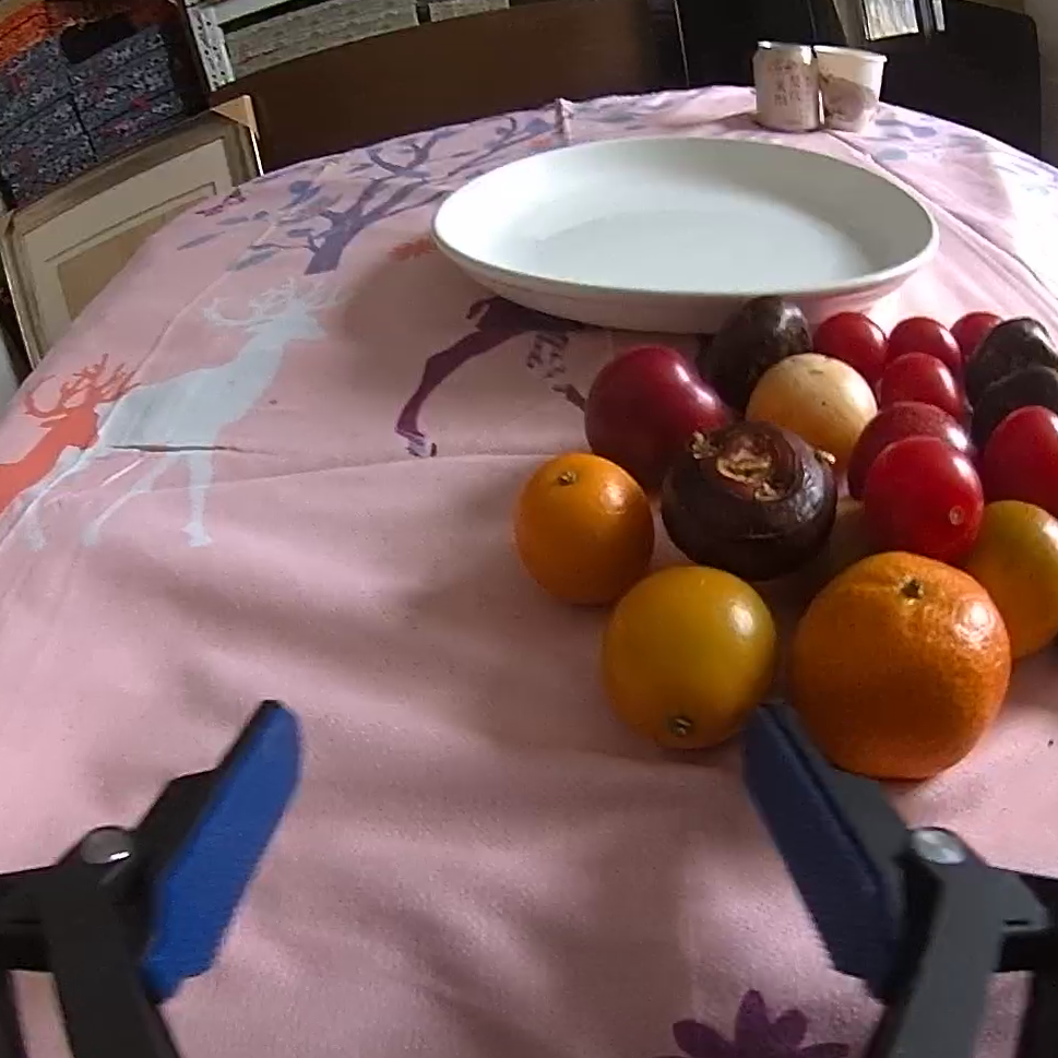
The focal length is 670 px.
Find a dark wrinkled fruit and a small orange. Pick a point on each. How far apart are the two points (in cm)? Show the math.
Dark wrinkled fruit: pixel (750, 500), depth ≈ 13.7 cm
Small orange: pixel (586, 534), depth ≈ 15.5 cm
Offset in the image plane ≈ 3.4 cm
Depth offset = 15.5 - 13.7 = 1.8 cm
Distance = √(offset in the image plane² + depth offset²) = √(3.4² + 1.8²) = 3.8 cm
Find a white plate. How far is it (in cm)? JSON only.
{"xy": [636, 234], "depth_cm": 33.9}
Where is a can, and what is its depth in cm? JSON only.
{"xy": [787, 91], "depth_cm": 50.0}
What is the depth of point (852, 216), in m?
0.316
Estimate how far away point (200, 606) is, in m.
0.191
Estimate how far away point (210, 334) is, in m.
0.344
